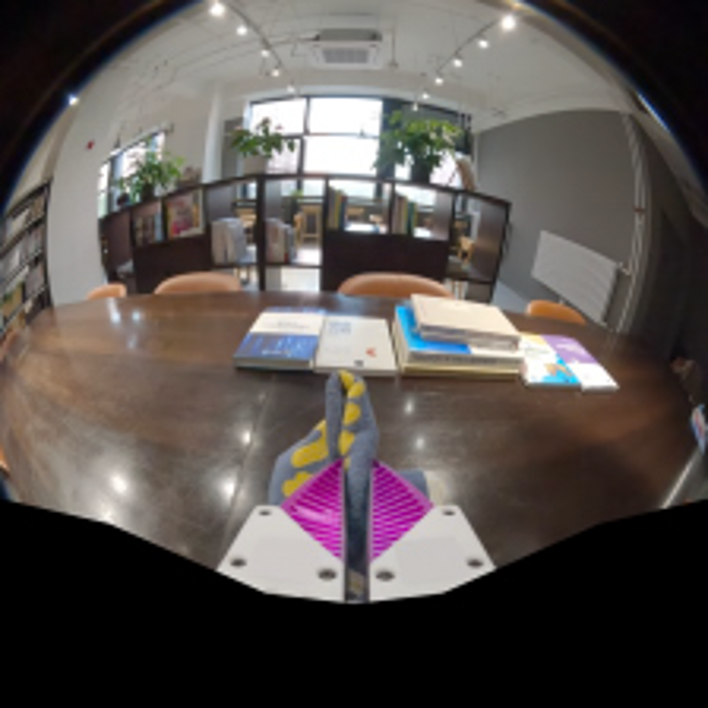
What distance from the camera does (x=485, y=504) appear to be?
284 mm

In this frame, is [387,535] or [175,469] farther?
[175,469]

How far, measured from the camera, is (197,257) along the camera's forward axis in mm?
1522

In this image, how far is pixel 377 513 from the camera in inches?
3.71

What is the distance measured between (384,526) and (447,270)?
1750 millimetres

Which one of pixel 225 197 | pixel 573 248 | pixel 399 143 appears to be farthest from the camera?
pixel 573 248

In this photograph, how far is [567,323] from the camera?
830 mm

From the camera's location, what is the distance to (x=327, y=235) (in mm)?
1456

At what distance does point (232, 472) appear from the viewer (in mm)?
306

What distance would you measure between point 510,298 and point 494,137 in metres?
3.190

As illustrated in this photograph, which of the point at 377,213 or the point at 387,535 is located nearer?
the point at 387,535

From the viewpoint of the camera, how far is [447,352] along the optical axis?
49.7cm

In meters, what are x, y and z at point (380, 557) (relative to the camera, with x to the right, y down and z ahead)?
(0.008, 0.064, 0.069)

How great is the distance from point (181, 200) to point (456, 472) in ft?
6.769

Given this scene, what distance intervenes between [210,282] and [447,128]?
4.944 feet

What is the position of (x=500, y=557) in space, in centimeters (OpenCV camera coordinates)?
(16.9, 23.7, 21.4)

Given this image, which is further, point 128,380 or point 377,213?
point 377,213

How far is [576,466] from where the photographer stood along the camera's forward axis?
31.2 centimetres

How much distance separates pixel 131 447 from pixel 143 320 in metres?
0.504

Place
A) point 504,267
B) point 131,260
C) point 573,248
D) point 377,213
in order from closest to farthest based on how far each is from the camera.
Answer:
point 131,260
point 573,248
point 504,267
point 377,213

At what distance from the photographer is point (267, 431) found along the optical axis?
374 millimetres

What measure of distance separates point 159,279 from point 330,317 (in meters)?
1.690

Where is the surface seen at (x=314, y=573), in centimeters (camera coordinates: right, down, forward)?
(-1.2, 6.5, 6.1)
